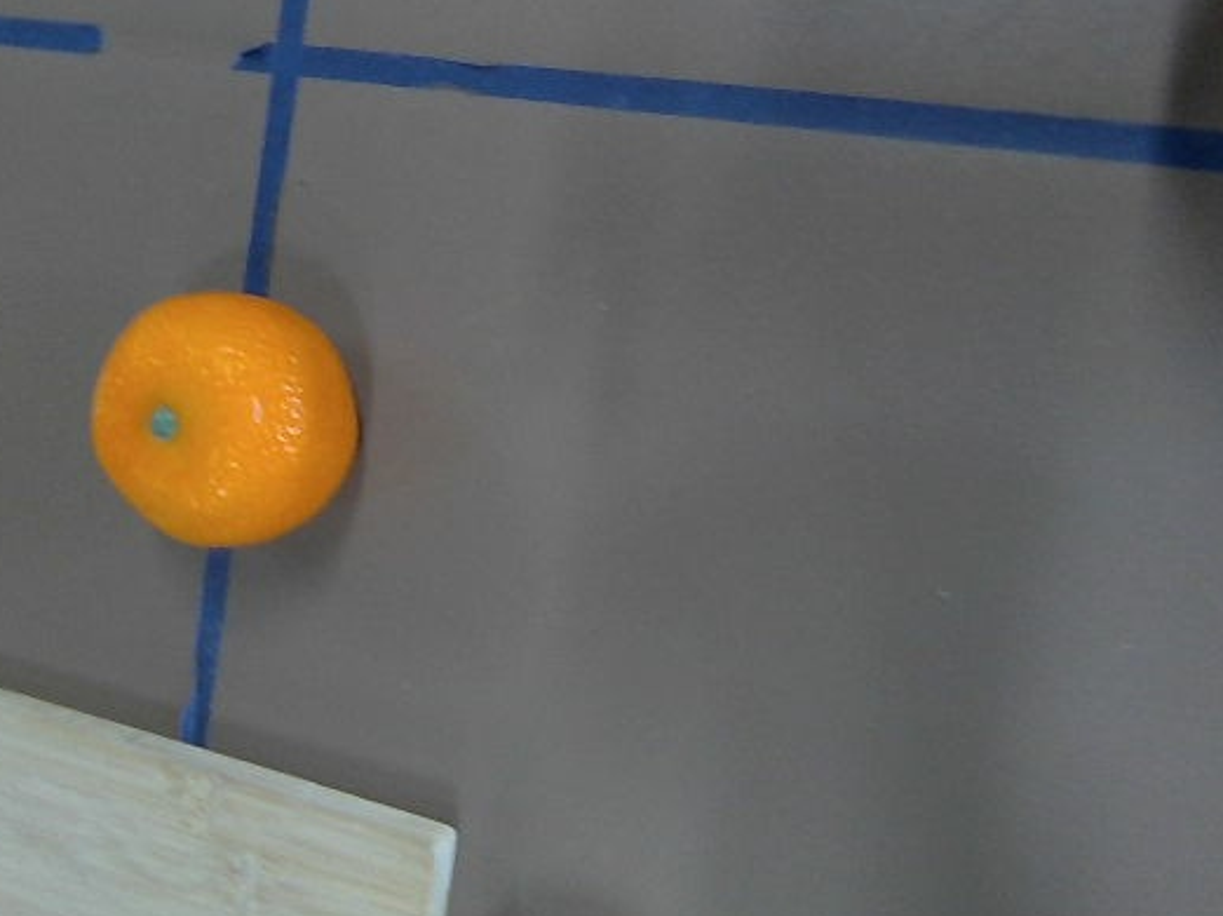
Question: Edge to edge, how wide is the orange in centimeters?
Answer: Roughly 7.4 cm.

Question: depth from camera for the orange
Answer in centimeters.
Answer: Roughly 30.0 cm.

